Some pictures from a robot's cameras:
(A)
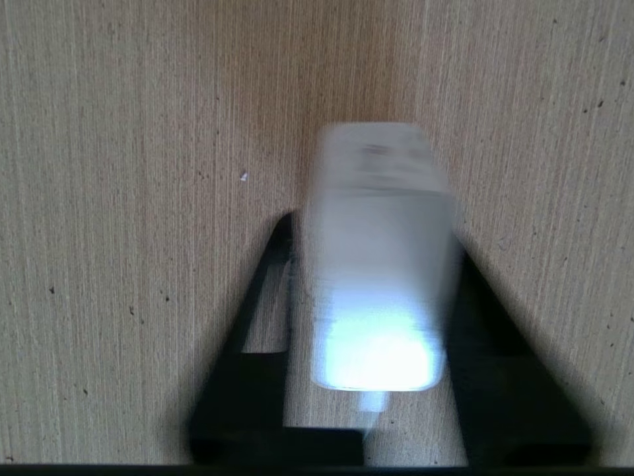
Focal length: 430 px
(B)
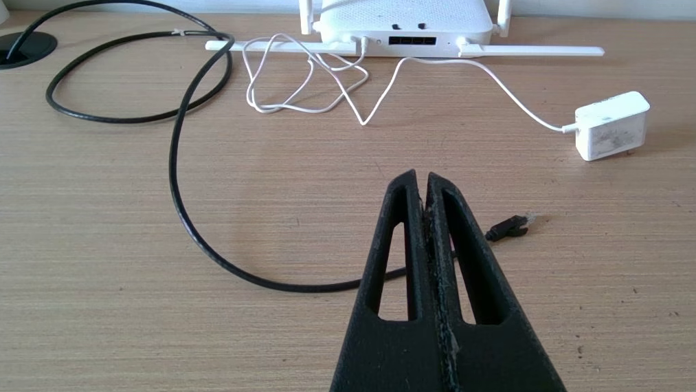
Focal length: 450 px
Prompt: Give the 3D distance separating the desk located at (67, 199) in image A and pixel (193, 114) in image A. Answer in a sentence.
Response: distance from the desk located at (67, 199) in image A to pixel (193, 114) in image A is roughly 2.1 inches

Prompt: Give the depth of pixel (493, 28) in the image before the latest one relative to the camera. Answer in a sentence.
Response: The estimated depth of pixel (493, 28) in the image before the latest one from the camera is 5.3 inches.

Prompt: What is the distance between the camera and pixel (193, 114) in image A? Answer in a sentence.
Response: The estimated depth of pixel (193, 114) in image A from the camera is 5.6 inches.

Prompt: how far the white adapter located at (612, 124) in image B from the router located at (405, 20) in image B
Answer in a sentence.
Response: Between the white adapter located at (612, 124) in image B and the router located at (405, 20) in image B, the distance is 10.3 inches.

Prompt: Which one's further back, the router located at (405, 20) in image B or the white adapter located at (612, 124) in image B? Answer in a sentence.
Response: Of the router located at (405, 20) in image B and the white adapter located at (612, 124) in image B, the one farther from the camera is the router.

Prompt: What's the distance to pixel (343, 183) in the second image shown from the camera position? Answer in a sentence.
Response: Measured from the camera, pixel (343, 183) in the second image shown is 15.3 inches away.

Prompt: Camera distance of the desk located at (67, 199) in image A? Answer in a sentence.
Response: The distance between the lens and the desk located at (67, 199) in image A is 5.9 inches.

